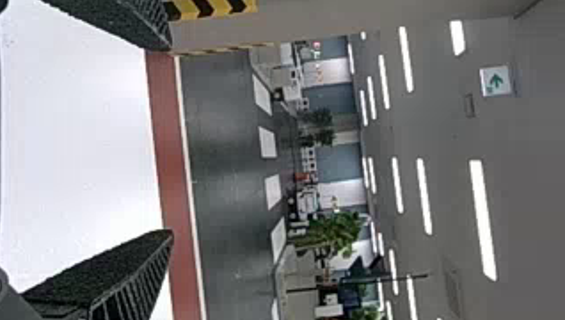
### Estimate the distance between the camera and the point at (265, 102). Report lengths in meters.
7.98

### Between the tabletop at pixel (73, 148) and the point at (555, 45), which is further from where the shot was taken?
point at (555, 45)

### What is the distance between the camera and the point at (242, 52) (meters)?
6.15

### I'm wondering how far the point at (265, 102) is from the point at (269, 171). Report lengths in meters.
1.52

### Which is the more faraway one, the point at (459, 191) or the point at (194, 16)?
point at (459, 191)

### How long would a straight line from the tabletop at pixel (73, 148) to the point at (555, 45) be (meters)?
2.85

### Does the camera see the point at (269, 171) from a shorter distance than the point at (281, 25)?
No.

